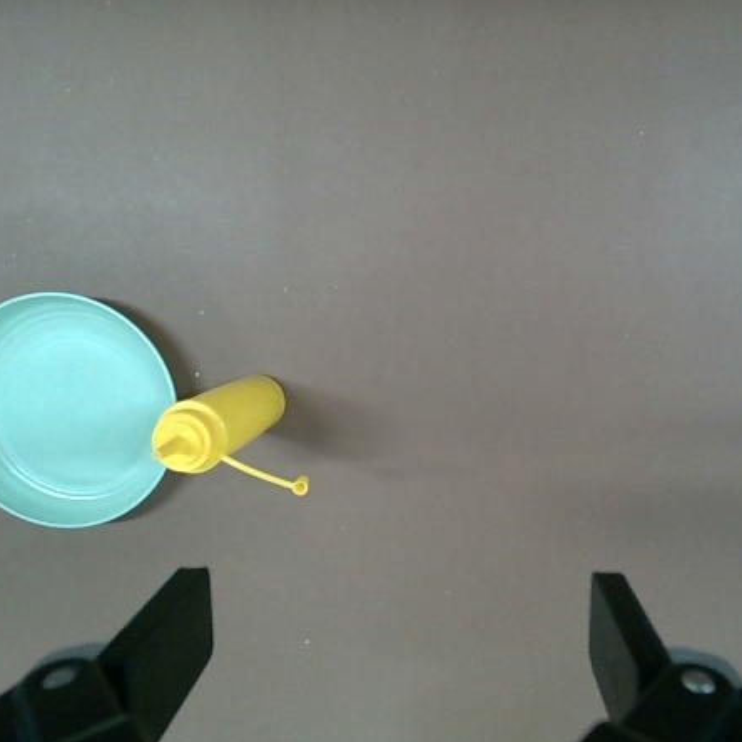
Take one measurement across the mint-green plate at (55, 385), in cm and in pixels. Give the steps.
Real span ≈ 19.7 cm
Opposite edges: (40, 524), (72, 294)
Apparent span = √((72 - 40)² + (524 - 294)²) = 232 px
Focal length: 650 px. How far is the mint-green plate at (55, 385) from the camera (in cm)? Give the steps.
Depth = focal length × real span / apparent span = 650 × 19.7 / 232 = 55.2 cm
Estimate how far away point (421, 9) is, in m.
0.51
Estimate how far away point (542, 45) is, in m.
0.51
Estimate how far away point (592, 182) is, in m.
0.52
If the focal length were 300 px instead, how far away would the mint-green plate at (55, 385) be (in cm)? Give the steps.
Depth = focal length × real span / apparent span = 300 × 19.7 / 232 = 25.5 cm
